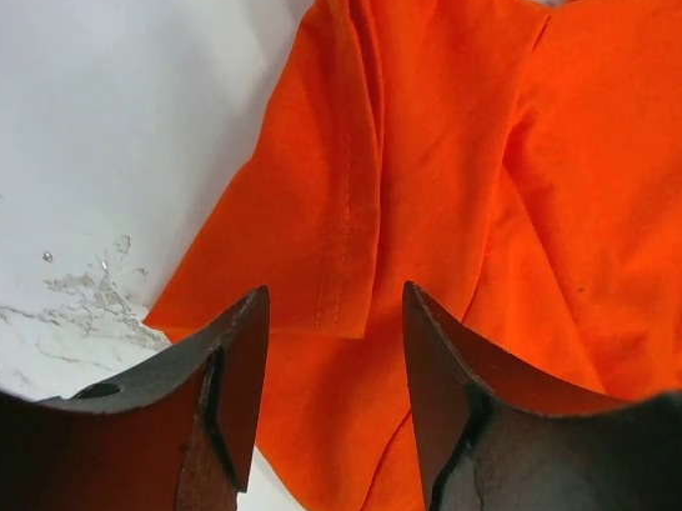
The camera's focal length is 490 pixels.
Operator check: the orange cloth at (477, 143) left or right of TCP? Compared with the jaws, the orange cloth is off to the right.
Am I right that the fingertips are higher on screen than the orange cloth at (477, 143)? No.
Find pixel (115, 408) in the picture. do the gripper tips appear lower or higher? In the picture, the gripper tips appear higher than pixel (115, 408).
